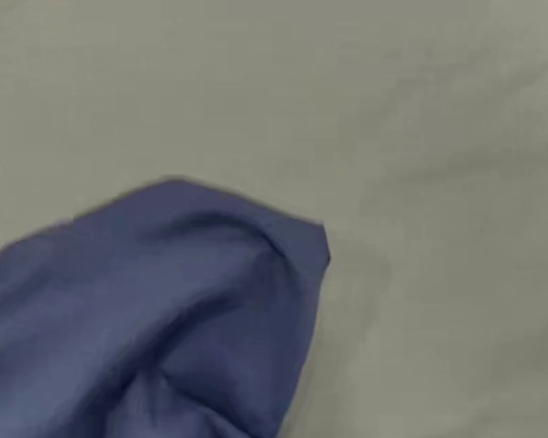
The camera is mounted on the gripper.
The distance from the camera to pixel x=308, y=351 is 0.11 metres.
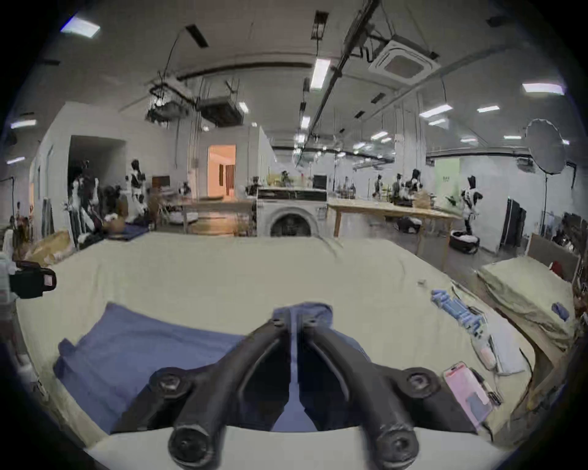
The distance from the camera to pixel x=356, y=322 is 0.38 metres.
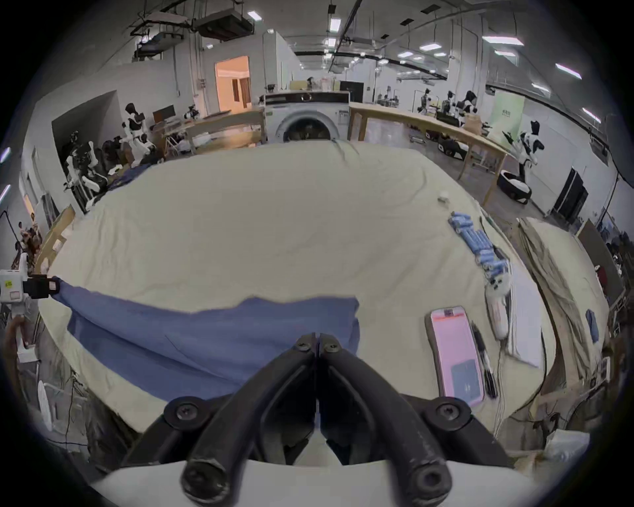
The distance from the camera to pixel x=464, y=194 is 0.53 metres.
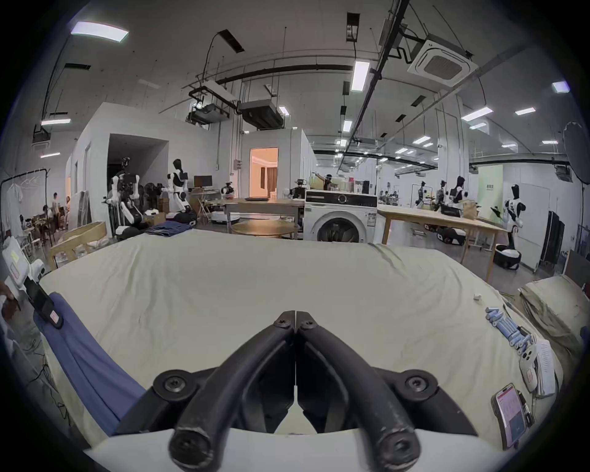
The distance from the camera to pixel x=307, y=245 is 0.91 metres.
